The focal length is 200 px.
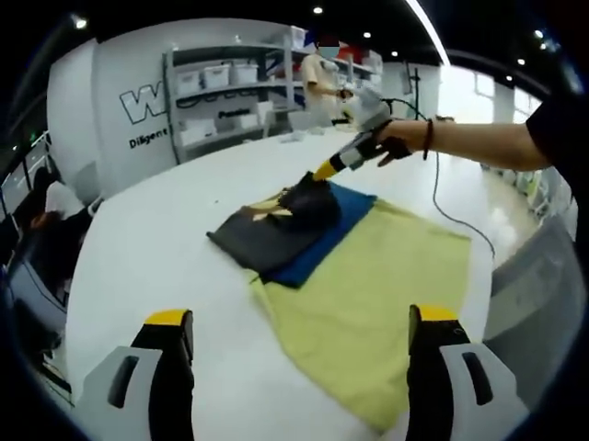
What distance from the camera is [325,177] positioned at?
336 millimetres

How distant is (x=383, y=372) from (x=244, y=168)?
2.244 ft

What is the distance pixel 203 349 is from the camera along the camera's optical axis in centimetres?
16.9

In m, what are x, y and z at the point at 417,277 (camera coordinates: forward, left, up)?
(0.237, -0.172, -0.084)

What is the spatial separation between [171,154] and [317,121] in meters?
1.880

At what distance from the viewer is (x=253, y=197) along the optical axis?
18.30 inches

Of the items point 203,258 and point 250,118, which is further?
point 250,118

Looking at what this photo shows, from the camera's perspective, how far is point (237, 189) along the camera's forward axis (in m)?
0.513

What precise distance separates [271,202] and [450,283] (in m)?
0.383

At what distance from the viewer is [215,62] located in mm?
1859

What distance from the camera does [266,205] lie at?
0.419m

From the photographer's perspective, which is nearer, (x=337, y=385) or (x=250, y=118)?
(x=337, y=385)

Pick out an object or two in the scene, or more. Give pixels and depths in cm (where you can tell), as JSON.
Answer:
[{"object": "cable", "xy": [447, 216]}, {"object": "yellow template cloth", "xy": [378, 294], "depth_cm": 22.6}, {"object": "round white table", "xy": [156, 231], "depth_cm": 36.7}, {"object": "garment", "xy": [276, 231], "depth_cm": 33.7}]

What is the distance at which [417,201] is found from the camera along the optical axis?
41.6 cm

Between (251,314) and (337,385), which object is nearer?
(337,385)

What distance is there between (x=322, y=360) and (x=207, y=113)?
9.348ft

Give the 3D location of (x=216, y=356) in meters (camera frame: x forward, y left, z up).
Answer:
(0.164, 0.091, -0.151)

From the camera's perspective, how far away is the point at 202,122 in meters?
1.862
